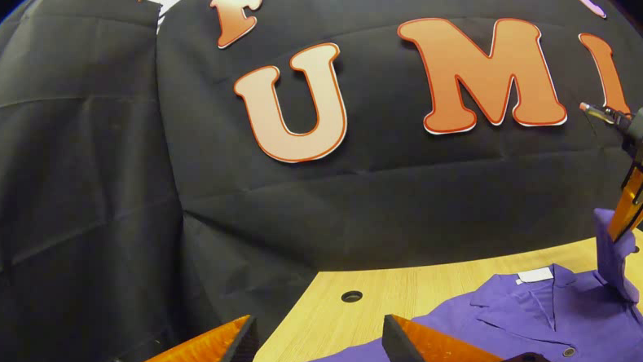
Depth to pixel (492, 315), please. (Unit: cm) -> 38.6
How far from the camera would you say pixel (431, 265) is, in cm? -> 69.2
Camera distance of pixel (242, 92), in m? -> 0.700
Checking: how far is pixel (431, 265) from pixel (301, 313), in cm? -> 41.2
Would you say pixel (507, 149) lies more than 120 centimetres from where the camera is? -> no
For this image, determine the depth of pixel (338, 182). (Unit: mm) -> 694
